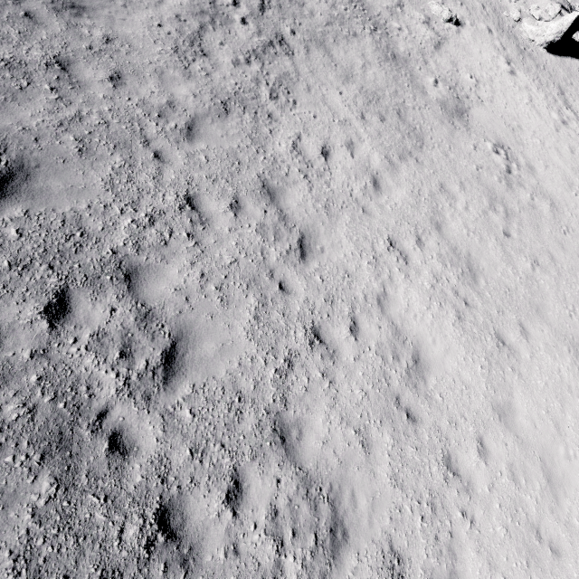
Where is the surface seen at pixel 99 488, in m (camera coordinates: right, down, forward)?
(-2.63, 2.74, 4.00)

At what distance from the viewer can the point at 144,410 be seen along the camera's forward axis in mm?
4613

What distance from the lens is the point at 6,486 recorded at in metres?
3.60

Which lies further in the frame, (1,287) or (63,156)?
(63,156)

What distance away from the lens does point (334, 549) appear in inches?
196

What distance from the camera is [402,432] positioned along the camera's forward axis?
20.9 feet

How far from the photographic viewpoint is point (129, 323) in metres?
5.01

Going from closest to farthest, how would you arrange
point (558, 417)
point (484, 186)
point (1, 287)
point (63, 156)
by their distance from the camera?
point (1, 287) → point (63, 156) → point (558, 417) → point (484, 186)

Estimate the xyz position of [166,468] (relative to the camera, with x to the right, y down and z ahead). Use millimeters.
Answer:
(-1896, 2744, 4445)

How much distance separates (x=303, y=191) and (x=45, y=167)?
5.73 metres

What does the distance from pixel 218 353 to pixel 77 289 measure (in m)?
2.59

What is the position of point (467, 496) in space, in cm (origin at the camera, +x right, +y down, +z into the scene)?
(387, 450, 630)

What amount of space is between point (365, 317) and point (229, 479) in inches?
179

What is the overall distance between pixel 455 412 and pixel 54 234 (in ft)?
30.4

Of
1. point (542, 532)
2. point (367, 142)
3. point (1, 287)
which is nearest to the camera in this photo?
point (1, 287)

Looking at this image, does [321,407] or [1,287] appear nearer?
[1,287]

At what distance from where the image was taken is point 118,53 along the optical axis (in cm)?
727

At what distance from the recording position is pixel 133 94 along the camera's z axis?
7.00m

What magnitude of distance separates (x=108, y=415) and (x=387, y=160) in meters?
11.0

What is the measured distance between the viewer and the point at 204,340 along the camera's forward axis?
545cm

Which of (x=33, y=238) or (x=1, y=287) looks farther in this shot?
(x=33, y=238)

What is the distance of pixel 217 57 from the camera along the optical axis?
9.04 metres

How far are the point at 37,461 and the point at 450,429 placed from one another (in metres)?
7.81
